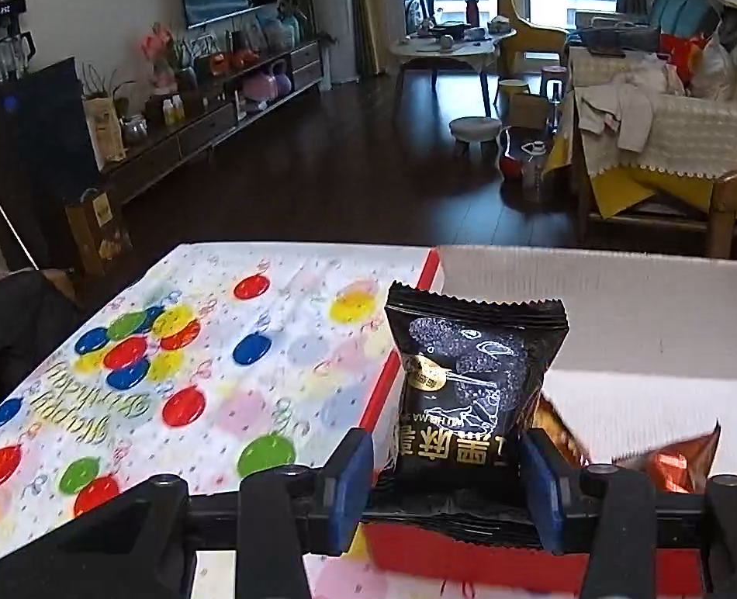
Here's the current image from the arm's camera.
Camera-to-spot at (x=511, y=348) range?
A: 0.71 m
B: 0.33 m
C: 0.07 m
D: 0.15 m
D
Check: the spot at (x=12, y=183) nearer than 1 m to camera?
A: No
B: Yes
A
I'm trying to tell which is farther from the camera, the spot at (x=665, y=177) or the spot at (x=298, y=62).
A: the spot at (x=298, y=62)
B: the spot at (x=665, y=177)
A
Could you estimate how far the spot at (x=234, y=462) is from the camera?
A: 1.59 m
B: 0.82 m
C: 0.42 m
C
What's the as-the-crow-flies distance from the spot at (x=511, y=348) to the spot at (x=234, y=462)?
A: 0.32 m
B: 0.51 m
A
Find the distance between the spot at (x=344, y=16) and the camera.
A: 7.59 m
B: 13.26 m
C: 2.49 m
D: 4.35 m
D
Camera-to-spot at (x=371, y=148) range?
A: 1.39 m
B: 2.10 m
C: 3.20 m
C
